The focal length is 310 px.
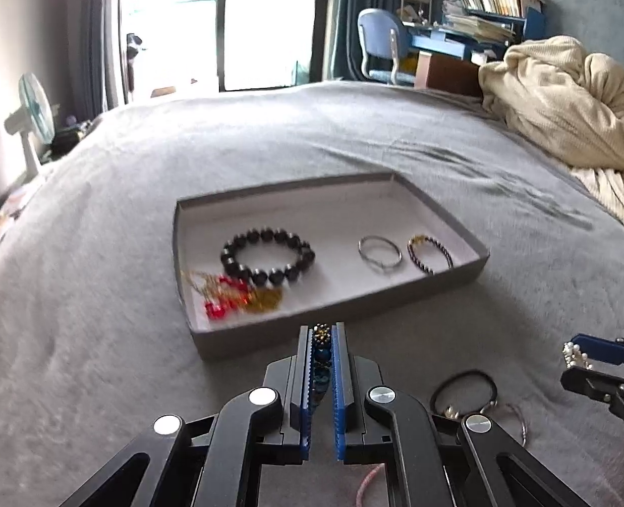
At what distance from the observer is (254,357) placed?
220mm

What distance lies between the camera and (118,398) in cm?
17.5

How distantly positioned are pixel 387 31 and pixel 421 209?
1260mm

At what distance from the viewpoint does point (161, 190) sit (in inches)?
16.05

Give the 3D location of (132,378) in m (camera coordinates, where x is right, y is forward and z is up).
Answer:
(-0.135, 0.191, -0.092)

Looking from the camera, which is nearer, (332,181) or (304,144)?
(332,181)

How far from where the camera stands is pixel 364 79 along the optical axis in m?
2.021

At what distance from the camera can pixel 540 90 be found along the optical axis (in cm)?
75.0

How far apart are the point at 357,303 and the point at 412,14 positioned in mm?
2562

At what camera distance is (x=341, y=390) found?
0.271 feet

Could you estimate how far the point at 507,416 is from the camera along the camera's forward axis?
179 millimetres

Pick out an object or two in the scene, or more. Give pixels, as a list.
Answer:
- dark beaded band (430, 255)
- silver bangle (380, 255)
- black bead bracelet (269, 257)

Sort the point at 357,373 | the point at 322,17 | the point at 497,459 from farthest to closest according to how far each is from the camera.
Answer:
the point at 322,17 > the point at 357,373 > the point at 497,459

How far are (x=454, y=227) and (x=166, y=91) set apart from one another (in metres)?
3.156

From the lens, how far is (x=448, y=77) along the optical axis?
1.060m

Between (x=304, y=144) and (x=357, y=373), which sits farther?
(x=304, y=144)

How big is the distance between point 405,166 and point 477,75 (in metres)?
1.007

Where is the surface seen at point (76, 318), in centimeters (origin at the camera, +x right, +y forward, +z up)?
(-22.0, 22.3, -5.8)
